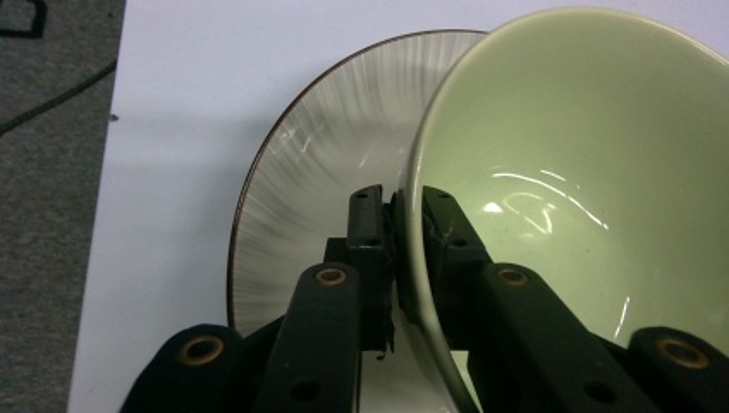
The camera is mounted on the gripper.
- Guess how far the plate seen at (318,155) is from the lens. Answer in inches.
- roughly 4.9 inches
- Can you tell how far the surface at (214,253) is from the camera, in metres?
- roughly 0.125 metres
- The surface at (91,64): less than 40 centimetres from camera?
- no
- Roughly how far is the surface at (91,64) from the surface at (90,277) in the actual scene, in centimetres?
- roughly 88.4 centimetres
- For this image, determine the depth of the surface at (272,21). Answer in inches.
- roughly 6.3 inches
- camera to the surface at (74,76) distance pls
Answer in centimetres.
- roughly 76.3 centimetres
